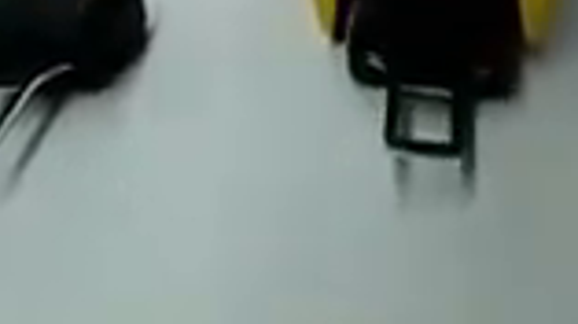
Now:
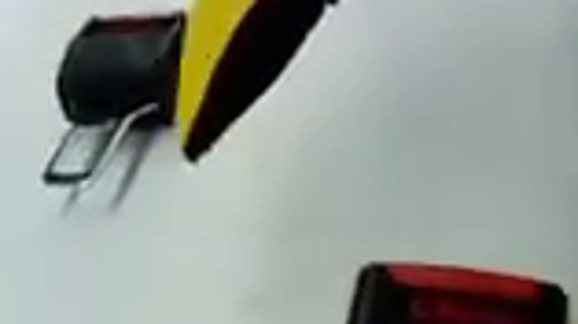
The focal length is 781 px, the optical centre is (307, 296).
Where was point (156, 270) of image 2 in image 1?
[55, 250]
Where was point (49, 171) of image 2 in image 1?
out of view
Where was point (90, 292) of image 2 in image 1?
out of view
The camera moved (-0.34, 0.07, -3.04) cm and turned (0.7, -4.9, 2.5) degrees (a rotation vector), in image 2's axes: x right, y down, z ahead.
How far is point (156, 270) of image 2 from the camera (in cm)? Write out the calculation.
In image 1: (55, 250)
Lens distortion: too large to triangulate
Estimated depth ≈ 22.2 cm
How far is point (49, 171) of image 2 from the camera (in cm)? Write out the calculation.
In image 1: out of view, so can't triangulate
Estimated depth ≈ 24.9 cm
